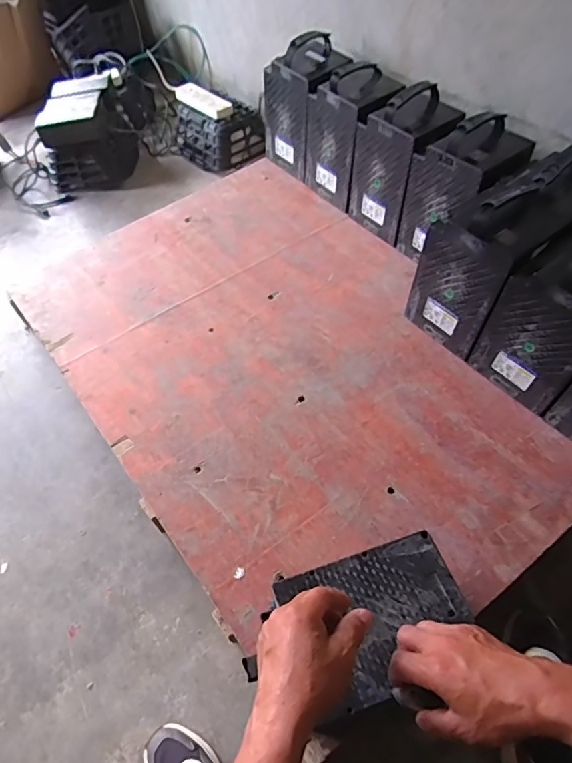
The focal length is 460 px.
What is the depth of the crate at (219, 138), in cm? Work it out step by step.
Endpoints: (174, 133), (265, 133)
Physical size ~ 29.9 cm
Apparent size = 265 - 174 = 91 px
Depth = focal length * physical size / apparent size = 460 * 29.9 / 91 = 151.1 cm
